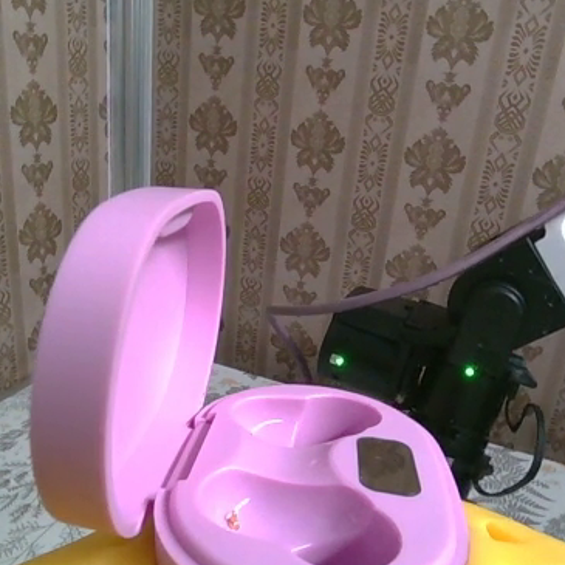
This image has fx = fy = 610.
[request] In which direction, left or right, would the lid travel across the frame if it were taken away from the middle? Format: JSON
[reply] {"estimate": "left"}
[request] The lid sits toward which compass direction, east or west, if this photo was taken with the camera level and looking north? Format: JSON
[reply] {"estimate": "west"}
